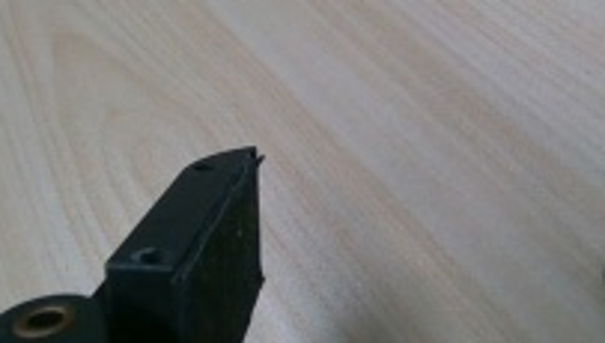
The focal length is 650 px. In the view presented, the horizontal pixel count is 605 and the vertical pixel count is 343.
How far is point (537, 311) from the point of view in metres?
0.108

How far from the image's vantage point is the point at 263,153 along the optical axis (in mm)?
144

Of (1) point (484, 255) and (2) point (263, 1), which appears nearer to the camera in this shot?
(1) point (484, 255)

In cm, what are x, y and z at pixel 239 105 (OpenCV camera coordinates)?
(-1.4, -1.5, 15.3)

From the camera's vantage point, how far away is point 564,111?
0.123 m

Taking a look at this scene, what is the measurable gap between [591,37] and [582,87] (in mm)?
13

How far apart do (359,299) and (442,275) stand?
0.016 m

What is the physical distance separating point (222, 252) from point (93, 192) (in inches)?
3.38

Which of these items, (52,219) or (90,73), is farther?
(90,73)

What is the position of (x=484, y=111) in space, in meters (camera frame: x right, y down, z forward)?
(0.037, -0.012, 0.129)

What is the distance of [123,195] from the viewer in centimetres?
15.3

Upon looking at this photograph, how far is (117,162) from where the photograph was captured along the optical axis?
0.519 feet

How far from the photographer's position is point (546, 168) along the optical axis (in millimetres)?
119

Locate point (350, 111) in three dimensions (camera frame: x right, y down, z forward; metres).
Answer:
(0.011, -0.013, 0.141)

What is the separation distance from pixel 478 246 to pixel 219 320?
0.057 metres

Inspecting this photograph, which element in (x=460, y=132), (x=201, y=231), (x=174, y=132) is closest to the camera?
(x=201, y=231)

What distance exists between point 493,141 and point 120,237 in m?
0.083

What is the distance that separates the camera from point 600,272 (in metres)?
0.107

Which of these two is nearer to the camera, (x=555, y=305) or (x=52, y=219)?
(x=555, y=305)

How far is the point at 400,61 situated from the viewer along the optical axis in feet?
0.470

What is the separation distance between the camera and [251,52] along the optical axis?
0.160 metres

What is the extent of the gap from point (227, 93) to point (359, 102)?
0.034 m

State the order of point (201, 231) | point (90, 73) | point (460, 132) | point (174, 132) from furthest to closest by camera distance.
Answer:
point (90, 73) → point (174, 132) → point (460, 132) → point (201, 231)
